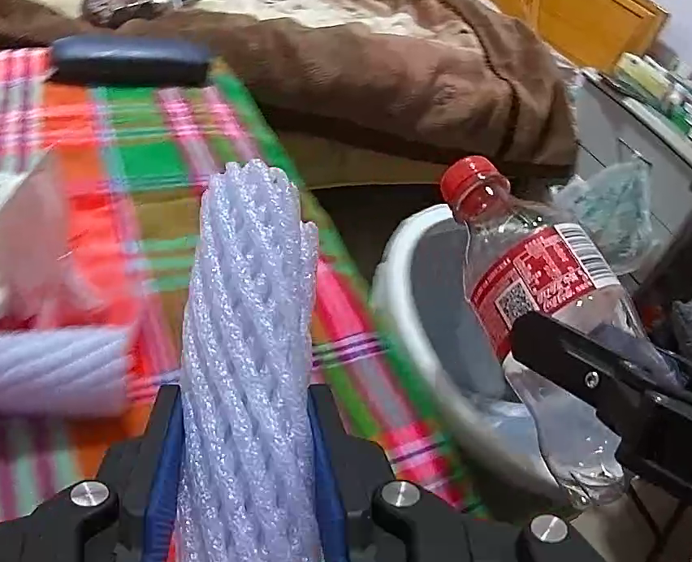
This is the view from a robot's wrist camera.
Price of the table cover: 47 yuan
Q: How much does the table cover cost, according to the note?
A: It costs 47 yuan.
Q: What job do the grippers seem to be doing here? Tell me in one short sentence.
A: They seem to be clearing up, with a bottle held near a bin and a foam net held by the table.
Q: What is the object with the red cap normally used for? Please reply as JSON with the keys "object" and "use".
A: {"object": "plastic bottle", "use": "holding a drink"}
Q: Farther one, the foam sleeve near 250,375 or the plaid cloth near 108,156?
A: The plaid cloth
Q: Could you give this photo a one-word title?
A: Tidying
